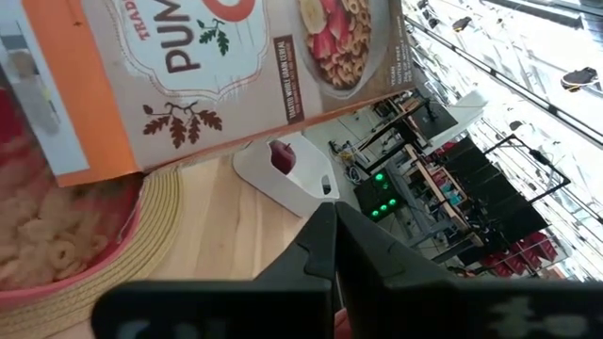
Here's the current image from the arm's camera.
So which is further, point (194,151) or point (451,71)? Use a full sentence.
In this photo, of point (194,151) and point (451,71), the more distant one is point (451,71).
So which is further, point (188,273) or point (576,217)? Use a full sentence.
In this photo, of point (188,273) and point (576,217), the more distant one is point (576,217).
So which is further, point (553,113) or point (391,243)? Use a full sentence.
In this photo, of point (553,113) and point (391,243), the more distant one is point (553,113).
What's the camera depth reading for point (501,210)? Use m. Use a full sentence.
The distance from the camera to point (501,210) comes out to 3.19 meters.
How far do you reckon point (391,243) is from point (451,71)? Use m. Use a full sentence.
The segment joining point (391,243) and point (451,71) has a length of 5.03 meters.
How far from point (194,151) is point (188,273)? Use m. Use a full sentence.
The real-world distance between point (188,273) and point (194,151) is approximately 0.18 meters.
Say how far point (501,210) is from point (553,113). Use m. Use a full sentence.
A straight line from point (501,210) to point (553,113) would be 1.48 meters long.
